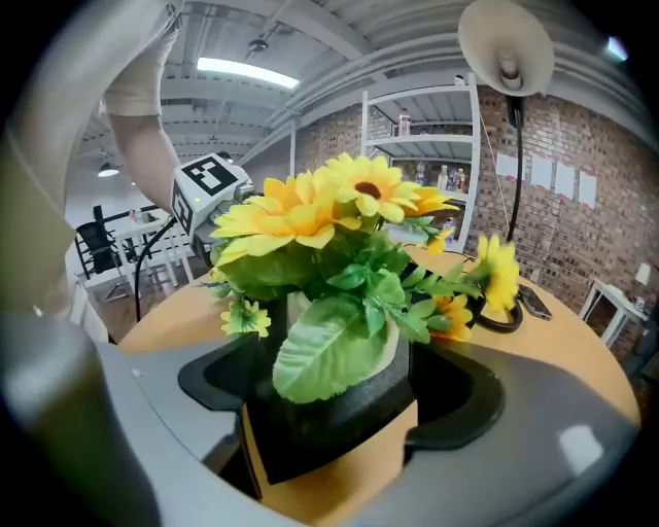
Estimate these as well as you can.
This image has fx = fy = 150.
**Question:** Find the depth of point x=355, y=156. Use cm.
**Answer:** 203.4 cm.

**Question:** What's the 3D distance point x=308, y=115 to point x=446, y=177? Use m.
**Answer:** Estimated: 2.930 m.

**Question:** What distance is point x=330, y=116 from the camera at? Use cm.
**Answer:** The camera is 210.2 cm from point x=330, y=116.

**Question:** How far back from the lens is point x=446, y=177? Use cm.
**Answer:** Looks like 95.5 cm.

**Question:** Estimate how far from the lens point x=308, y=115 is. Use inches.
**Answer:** 94.0 in from the camera.

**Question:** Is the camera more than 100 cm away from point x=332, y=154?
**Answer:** yes

